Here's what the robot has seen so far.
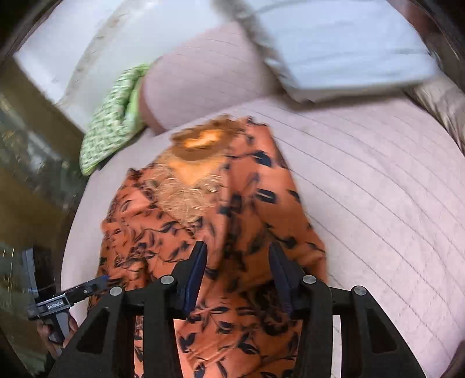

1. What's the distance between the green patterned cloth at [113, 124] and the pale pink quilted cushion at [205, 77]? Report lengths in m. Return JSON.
{"estimate_m": 0.411}
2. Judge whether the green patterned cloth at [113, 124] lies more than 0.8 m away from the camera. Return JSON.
{"estimate": false}
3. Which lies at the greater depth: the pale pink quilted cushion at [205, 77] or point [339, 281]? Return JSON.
{"estimate": "pale pink quilted cushion at [205, 77]"}
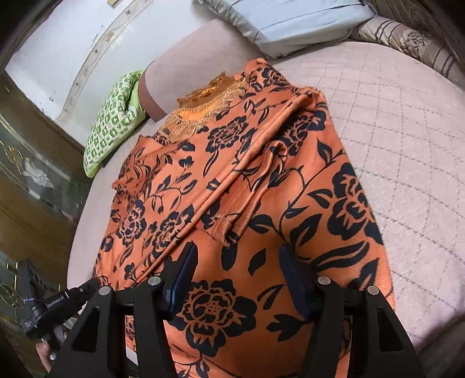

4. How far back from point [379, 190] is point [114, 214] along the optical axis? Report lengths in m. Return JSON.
{"estimate_m": 0.216}
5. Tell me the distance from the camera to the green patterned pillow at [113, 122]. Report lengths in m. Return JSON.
{"estimate_m": 0.611}
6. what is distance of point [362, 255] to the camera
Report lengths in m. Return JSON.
{"estimate_m": 0.087}
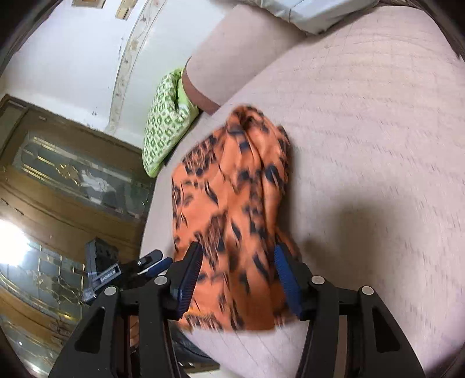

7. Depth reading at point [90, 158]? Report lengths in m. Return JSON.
{"estimate_m": 1.151}
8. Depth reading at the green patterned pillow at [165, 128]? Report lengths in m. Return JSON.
{"estimate_m": 0.761}
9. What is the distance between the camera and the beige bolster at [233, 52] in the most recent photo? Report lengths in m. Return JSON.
{"estimate_m": 0.465}
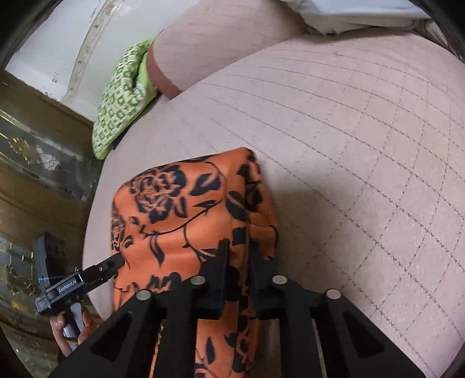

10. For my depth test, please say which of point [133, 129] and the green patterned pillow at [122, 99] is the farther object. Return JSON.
{"estimate": "point [133, 129]"}
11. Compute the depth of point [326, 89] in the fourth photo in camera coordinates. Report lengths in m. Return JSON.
{"estimate_m": 0.188}
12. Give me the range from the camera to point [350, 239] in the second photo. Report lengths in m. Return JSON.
{"estimate_m": 0.098}
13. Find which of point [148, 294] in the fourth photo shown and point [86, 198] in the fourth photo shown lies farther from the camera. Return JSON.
{"estimate": "point [86, 198] in the fourth photo shown"}
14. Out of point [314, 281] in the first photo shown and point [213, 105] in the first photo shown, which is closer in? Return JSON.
{"estimate": "point [314, 281] in the first photo shown"}
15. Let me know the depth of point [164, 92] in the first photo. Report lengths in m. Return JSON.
{"estimate_m": 0.455}
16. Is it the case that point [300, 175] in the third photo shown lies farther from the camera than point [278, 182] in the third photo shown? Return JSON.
{"estimate": true}
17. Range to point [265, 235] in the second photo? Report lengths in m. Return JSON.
{"estimate_m": 0.137}
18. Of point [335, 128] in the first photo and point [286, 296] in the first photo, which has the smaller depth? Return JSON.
{"estimate": "point [286, 296] in the first photo"}
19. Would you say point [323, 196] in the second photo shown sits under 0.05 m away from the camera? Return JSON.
{"estimate": false}
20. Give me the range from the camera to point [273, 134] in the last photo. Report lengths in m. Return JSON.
{"estimate_m": 0.212}
